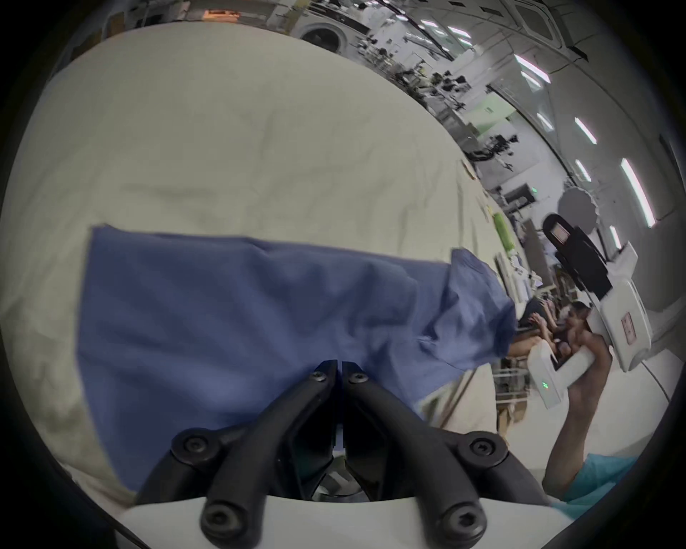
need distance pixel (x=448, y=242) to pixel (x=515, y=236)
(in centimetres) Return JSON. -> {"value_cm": 294.4}
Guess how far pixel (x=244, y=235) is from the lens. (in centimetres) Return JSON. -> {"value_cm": 11.8}
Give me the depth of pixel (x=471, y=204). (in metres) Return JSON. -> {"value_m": 0.461}
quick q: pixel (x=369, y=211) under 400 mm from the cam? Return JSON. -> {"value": true}
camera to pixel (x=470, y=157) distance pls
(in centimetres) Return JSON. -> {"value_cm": 316.2}
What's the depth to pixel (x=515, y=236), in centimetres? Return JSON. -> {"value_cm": 213.1}
